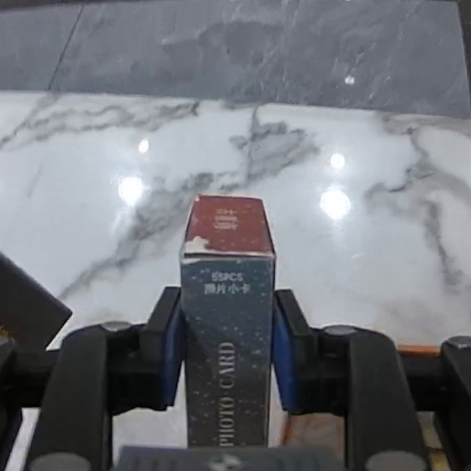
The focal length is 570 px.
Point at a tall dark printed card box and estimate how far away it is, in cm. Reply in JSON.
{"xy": [228, 325], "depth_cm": 11.3}
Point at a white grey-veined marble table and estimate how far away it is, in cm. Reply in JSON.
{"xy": [392, 188], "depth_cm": 33.6}
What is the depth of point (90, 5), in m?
1.106
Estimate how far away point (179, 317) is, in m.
0.112
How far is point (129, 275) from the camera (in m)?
0.326
